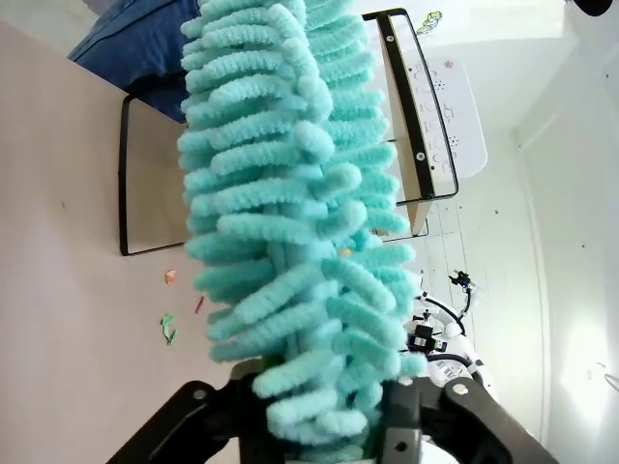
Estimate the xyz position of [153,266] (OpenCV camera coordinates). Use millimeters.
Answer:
(-219, 21, 433)

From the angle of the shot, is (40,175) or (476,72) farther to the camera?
(476,72)

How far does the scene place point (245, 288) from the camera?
0.101 meters

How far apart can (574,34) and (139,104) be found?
2.434 metres

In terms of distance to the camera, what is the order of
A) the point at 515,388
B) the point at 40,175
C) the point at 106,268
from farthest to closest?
the point at 515,388 → the point at 106,268 → the point at 40,175

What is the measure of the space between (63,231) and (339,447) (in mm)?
345

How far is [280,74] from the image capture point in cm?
9.2

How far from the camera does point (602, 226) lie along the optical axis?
1863 millimetres

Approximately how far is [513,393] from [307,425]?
3529 millimetres

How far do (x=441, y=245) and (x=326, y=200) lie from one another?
10.890 feet

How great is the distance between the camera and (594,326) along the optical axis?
6.470 ft

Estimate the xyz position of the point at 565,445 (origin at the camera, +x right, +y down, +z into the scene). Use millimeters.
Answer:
(2197, 1721, 2172)

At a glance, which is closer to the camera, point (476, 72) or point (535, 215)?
point (476, 72)

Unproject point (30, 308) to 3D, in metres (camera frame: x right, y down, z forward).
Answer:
(-0.262, 0.054, 0.241)

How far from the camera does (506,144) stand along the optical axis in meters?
3.047

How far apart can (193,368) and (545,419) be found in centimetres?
356.2

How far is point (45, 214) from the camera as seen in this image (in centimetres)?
27.4

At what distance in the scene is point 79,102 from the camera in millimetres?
325

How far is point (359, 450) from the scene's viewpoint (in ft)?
0.299

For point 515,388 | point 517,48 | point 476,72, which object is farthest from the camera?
point 515,388

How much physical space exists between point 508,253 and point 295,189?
337.5cm

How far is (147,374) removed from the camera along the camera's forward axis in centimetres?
37.7

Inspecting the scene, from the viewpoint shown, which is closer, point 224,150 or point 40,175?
point 224,150
